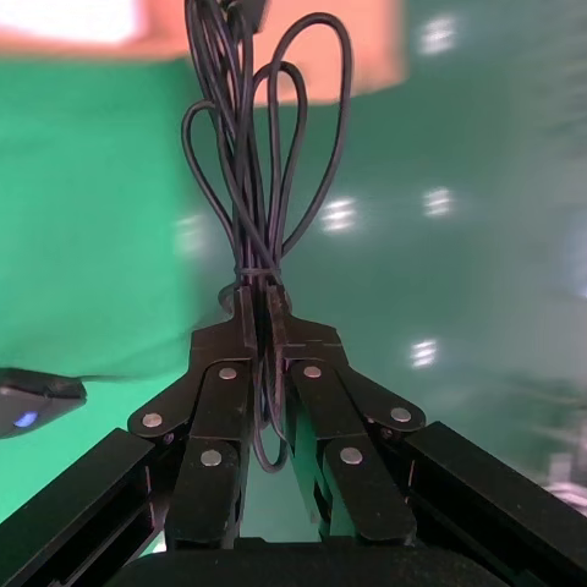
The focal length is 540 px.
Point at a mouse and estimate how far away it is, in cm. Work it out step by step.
Location: (5, 402)
Edge pixels: (6, 368), (6, 437)
Size in the image = 437 - 368 = 69 px
True size ≈ 4.7 cm
Distance = focal length × true size / size in the image = 540 × 4.7 / 69 = 36.8 cm
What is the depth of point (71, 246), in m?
0.391
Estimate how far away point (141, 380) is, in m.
0.455
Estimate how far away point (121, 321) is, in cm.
43.1
